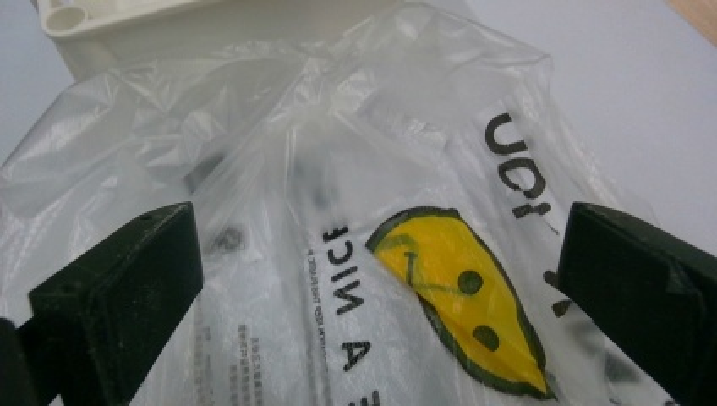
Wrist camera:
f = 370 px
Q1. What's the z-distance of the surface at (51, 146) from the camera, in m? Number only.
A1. 0.144

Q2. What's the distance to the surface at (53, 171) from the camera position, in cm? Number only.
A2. 14.1

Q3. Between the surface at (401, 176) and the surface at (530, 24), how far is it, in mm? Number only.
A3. 161

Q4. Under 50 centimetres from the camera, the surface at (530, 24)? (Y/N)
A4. Y.

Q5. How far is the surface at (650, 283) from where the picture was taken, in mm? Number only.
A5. 63

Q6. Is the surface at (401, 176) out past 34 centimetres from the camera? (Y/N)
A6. N.

